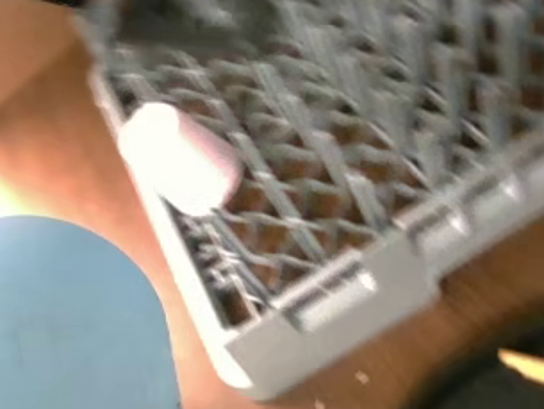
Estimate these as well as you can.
distance from camera to the spot at pixel (346, 208) ... 510 millimeters
depth of the spot at pixel (484, 70) ... 541 millimeters
the spot at pixel (393, 161) depth (from camera) ... 525 millimeters
camera-to-spot at pixel (268, 204) distance ... 534 millimeters
estimated 3D distance, the spot at pixel (181, 236) to the spot at pixel (268, 204) ... 87 millimeters
